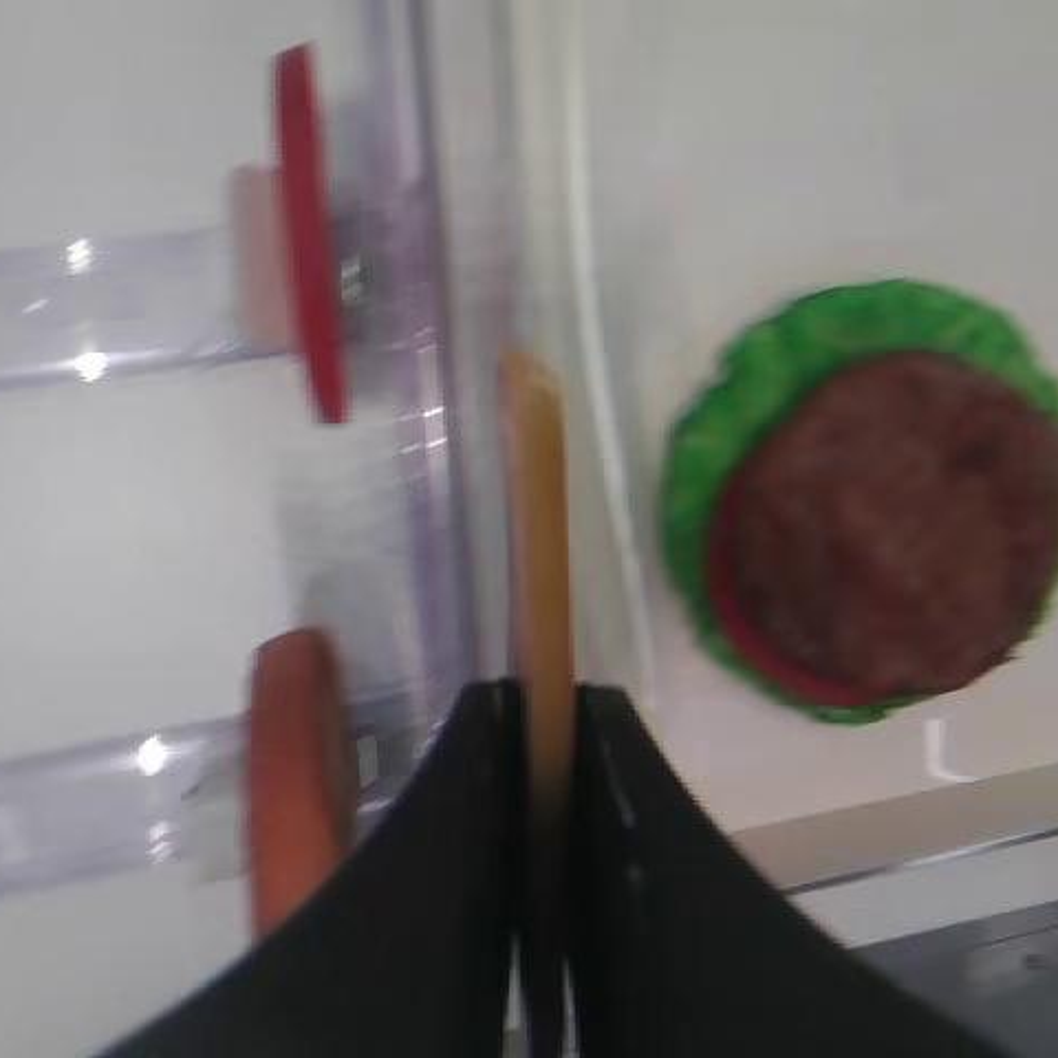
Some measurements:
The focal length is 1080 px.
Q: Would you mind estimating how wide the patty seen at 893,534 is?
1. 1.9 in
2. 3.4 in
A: 2. 3.4 in
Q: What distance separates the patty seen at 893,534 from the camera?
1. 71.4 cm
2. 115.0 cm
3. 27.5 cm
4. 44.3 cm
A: 3. 27.5 cm
